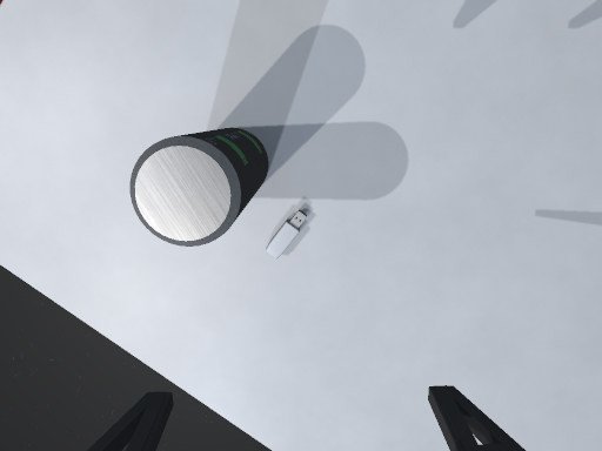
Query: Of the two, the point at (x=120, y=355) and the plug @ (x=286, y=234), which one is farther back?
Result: point at (x=120, y=355)
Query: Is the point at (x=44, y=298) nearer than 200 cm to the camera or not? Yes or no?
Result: yes
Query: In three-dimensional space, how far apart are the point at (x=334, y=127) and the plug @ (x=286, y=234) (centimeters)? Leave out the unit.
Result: 8.8
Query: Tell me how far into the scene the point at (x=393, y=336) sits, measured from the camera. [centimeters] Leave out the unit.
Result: 36.5
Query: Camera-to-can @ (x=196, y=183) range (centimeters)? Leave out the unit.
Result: 20.2
